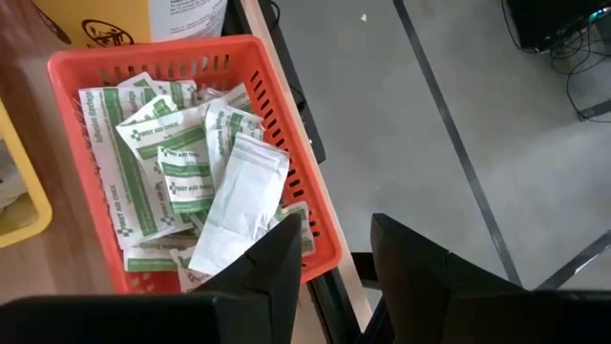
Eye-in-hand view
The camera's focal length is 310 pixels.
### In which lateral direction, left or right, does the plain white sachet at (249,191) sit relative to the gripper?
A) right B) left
B

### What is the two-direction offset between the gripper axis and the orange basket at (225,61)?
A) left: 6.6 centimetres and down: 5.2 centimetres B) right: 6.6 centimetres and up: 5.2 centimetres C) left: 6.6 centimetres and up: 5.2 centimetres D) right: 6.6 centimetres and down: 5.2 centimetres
C

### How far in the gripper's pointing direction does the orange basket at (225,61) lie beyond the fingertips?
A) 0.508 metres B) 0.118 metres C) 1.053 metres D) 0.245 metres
B

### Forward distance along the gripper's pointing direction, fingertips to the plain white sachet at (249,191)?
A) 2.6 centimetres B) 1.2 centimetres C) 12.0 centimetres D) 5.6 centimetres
D

